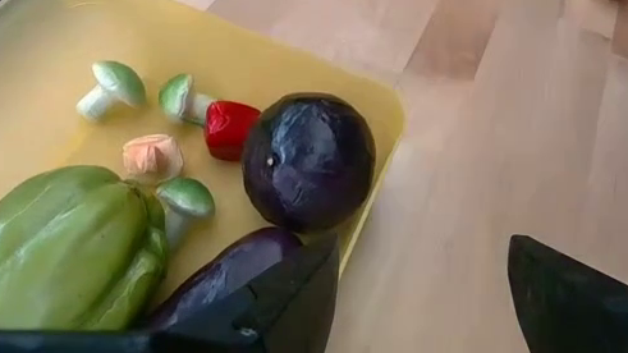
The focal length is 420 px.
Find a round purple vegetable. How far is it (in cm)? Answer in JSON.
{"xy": [308, 159], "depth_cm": 17.8}
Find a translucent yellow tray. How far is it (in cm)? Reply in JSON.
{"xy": [78, 17], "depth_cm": 25.8}
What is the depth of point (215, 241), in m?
0.212
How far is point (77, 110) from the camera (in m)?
0.226
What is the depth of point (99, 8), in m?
0.262
